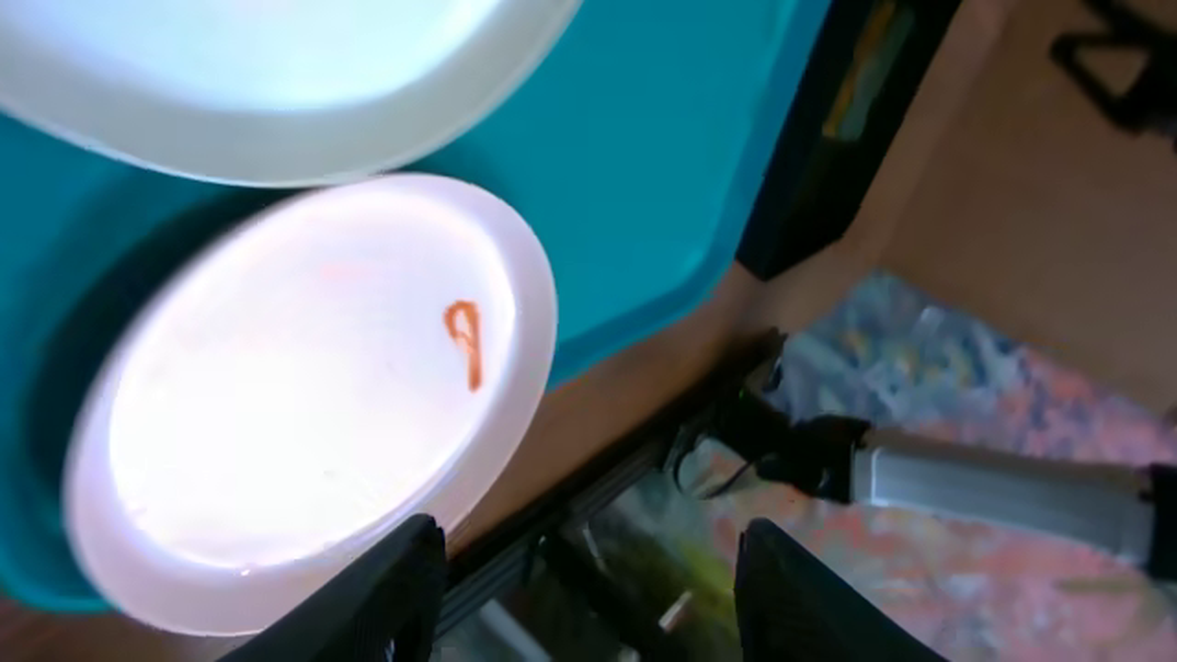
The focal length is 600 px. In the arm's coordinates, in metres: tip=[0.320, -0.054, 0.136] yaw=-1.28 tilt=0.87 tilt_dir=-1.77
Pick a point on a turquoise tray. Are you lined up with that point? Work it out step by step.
Turquoise tray: pixel (622, 149)
Spot straight below the gripper: (215, 187)
Offset right in the picture ≈ 0.172 m
Offset up in the picture ≈ -0.061 m, after correcting for the viewing angle (in raw pixels, the point is above the landing spot)
Picture right, in the arm's axes = (cos(yaw), sin(yaw)) = (cos(-1.28), sin(-1.28)) = (0.287, -0.958)
Picture up, in the arm's axes = (-sin(yaw), cos(yaw)) = (0.958, 0.287)
Move = offset right · picture right + offset up · picture up = 0.172 · (0.287, -0.958) + (-0.061) · (0.958, 0.287) = (-0.009, -0.182) m
New position = tip + move = (0.320, -0.054) + (-0.009, -0.182) = (0.311, -0.236) m
Distance to move = √((-0.009)² + (-0.182)²) = 0.182 m
Lined up (within 0.02 m)? 0.182 ≥ 0.02, so no
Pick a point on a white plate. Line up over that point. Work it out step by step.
White plate: pixel (291, 422)
Spot straight below the gripper: (215, 187)
Offset right in the picture ≈ -0.016 m, after correcting for the viewing angle (in raw pixels, the point is right of the landing spot)
Offset up in the picture ≈ -0.088 m
Picture right, in the arm's axes = (cos(yaw), sin(yaw)) = (cos(-1.28), sin(-1.28)) = (0.287, -0.958)
Picture up, in the arm's axes = (-sin(yaw), cos(yaw)) = (0.958, 0.287)
Move = offset right · picture right + offset up · picture up = -0.016 · (0.287, -0.958) + (-0.088) · (0.958, 0.287) = (-0.089, -0.010) m
New position = tip + move = (0.320, -0.054) + (-0.089, -0.010) = (0.231, -0.064) m
Distance to move = √((-0.089)² + (-0.010)²) = 0.090 m
Lined up already (within 0.02 m)? 0.090 ≥ 0.02, so no
